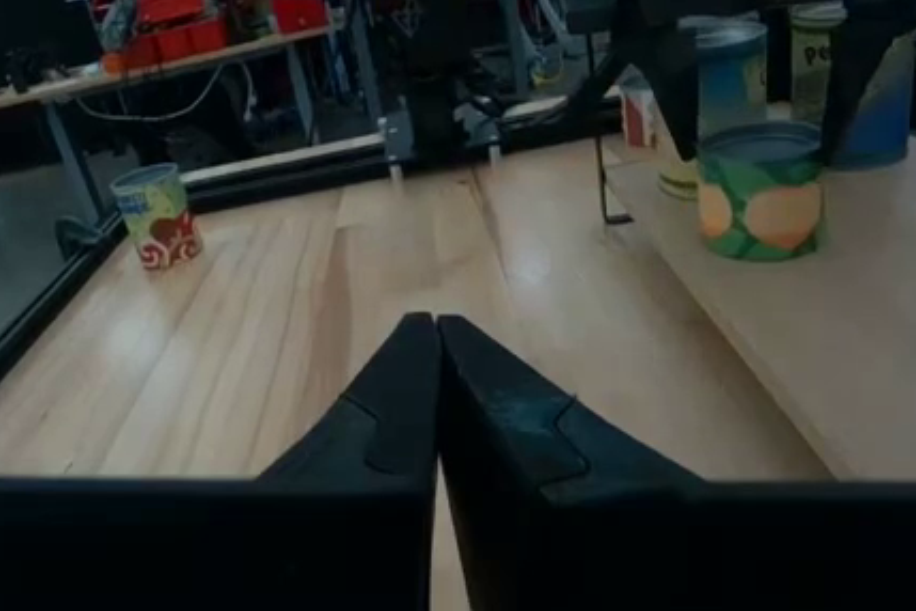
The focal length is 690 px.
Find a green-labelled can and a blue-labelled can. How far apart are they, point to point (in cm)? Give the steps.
Green-labelled can: at (761, 206), depth ≈ 35.7 cm
Blue-labelled can: at (733, 41), depth ≈ 41.3 cm
Difference in the image plane ≈ 10.2 cm
Depth difference = 41.3 - 35.7 = 5.6 cm
Total distance = √(difference in the image plane² + depth difference²) = √(10.2² + 5.6²) = 11.6 cm
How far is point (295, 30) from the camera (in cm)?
262.8
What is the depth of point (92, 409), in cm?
45.5
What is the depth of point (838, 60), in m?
0.317
